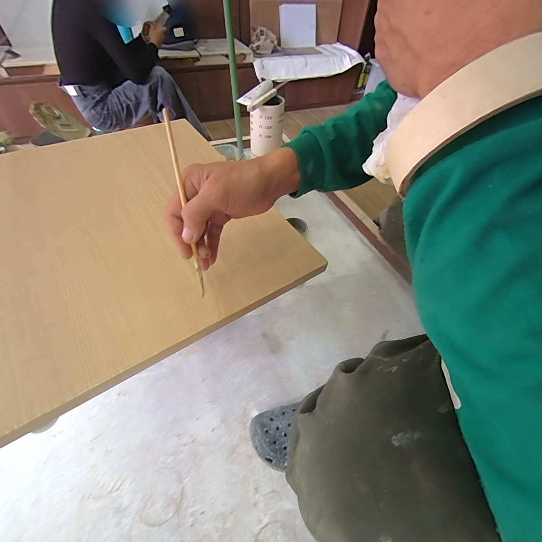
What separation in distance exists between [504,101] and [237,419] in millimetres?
604

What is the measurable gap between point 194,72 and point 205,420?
86.78 inches

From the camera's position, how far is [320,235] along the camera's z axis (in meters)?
0.92

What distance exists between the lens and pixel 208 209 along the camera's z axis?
23.1 cm

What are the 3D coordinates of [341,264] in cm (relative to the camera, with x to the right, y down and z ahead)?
(22.2, -2.2, 82.5)

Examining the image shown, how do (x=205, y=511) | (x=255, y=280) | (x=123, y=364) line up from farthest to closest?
(x=205, y=511)
(x=255, y=280)
(x=123, y=364)

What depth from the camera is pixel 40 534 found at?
1.421ft

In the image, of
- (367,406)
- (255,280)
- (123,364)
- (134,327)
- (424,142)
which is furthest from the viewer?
(255,280)

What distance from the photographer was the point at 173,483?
47.8cm

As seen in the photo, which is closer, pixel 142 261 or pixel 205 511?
pixel 142 261

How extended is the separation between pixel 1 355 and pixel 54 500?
0.39m

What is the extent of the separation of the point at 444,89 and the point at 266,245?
0.900 feet

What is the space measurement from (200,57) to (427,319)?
236.8 centimetres

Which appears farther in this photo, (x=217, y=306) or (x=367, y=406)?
(x=217, y=306)

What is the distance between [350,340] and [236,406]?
31.8 cm

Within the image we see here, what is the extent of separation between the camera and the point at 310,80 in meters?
2.21

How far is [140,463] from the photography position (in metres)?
0.49

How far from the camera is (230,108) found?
2229 mm

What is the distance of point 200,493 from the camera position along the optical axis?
47.0 centimetres

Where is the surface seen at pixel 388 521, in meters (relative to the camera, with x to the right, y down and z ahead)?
(0.054, 0.115, 0.120)

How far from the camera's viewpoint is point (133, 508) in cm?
45.5

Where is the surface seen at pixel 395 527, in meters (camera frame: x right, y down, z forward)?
(0.057, 0.117, 0.119)
